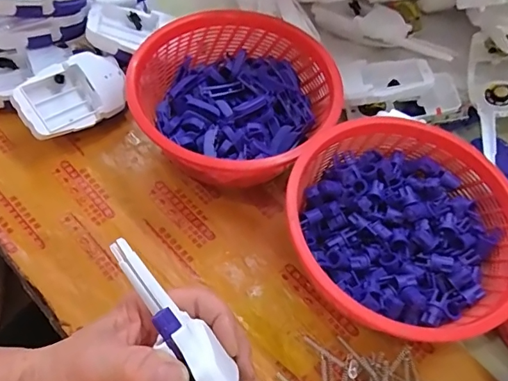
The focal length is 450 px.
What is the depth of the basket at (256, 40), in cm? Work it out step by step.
Endpoints: (126, 98), (344, 98)
Actual size ≈ 20.6 cm
Apparent size = 344 - 126 = 218 px
Distance = focal length · actual size / apparent size = 450 · 20.6 / 218 = 42.5 cm
